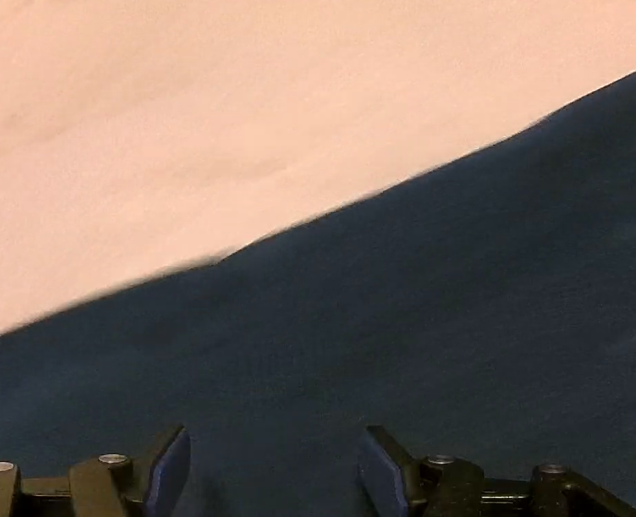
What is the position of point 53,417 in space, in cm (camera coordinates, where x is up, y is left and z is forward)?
(-6.7, 11.4, 19.3)

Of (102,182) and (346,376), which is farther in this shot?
(102,182)

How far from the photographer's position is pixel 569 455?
0.517ft

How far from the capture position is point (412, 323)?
0.195 metres

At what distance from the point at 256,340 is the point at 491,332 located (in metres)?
0.092

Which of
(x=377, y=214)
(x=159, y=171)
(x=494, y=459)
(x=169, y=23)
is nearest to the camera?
(x=494, y=459)

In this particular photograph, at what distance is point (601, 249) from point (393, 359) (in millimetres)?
106

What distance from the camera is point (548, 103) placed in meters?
0.277

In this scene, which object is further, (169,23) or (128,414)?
(169,23)

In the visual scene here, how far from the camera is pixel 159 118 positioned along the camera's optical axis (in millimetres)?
324

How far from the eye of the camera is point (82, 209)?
0.942 feet

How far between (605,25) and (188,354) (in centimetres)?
36.8

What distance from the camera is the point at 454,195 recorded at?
222 mm

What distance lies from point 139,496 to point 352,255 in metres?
0.147

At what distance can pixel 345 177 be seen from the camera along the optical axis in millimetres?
265

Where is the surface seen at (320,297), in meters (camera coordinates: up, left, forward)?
(-0.016, -0.001, 0.207)

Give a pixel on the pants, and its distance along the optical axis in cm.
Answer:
[413, 356], 18.8 cm

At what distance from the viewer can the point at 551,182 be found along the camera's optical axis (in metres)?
0.218
